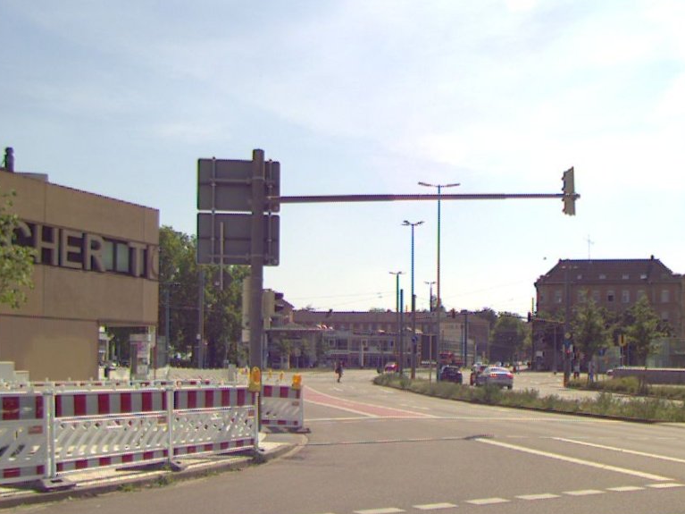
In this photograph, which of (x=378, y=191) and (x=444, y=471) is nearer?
(x=444, y=471)

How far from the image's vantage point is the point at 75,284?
3325 centimetres

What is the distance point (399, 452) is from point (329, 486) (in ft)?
13.2

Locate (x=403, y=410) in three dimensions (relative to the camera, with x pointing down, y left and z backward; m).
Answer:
(4.27, -1.77, -25.04)

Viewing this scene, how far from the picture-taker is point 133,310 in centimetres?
3610

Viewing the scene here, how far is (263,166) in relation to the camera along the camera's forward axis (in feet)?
68.4

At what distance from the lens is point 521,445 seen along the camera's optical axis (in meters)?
14.9

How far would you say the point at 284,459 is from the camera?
13.4 m

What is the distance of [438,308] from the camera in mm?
76237

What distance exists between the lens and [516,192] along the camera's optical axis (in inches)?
867

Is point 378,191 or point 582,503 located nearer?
point 582,503

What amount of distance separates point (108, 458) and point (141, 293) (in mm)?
26209

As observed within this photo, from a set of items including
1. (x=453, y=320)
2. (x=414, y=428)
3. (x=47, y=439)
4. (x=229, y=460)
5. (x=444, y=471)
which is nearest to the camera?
(x=444, y=471)

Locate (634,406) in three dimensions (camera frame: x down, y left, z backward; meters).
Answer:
(4.52, -9.26, -27.28)

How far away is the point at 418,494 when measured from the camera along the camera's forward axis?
9611mm

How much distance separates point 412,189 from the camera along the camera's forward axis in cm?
2122

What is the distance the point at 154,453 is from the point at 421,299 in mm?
65585

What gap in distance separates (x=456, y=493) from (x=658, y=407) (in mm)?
19260

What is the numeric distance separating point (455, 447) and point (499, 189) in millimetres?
8798

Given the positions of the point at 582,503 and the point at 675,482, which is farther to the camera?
the point at 675,482

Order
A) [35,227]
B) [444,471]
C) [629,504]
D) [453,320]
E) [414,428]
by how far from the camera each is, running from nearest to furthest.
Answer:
[629,504], [444,471], [414,428], [35,227], [453,320]

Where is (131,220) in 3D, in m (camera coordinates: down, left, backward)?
(-1.39, 8.57, -36.30)

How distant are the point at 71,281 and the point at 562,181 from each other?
1896cm
